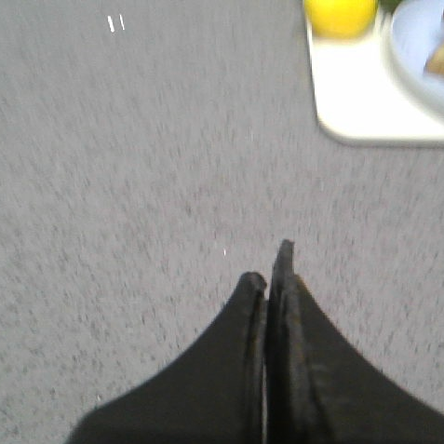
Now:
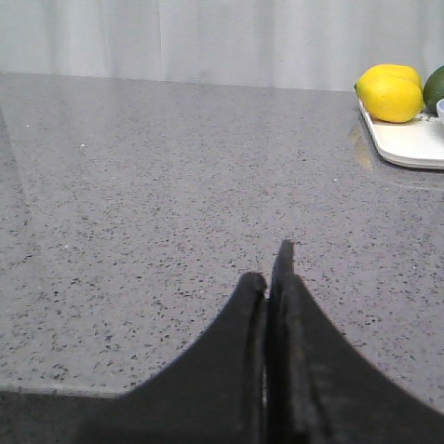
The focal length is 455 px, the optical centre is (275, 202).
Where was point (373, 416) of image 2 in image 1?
on the gripper
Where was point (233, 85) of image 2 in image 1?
out of view
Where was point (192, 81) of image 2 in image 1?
out of view
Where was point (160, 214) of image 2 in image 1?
[68, 267]
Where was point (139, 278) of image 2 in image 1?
[51, 391]
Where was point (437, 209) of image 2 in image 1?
[370, 225]
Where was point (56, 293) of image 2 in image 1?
out of view
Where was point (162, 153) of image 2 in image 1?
[64, 134]
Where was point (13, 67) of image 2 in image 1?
out of view
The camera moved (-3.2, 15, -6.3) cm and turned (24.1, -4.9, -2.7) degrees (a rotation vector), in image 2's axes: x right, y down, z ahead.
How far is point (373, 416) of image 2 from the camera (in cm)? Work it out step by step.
Same point in image 1: it moves with the camera, so can't triangulate
Estimated depth ≈ 6.2 cm
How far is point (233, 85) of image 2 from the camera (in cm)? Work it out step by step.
Same point in image 1: out of view, so can't triangulate
Estimated depth ≈ 76.2 cm
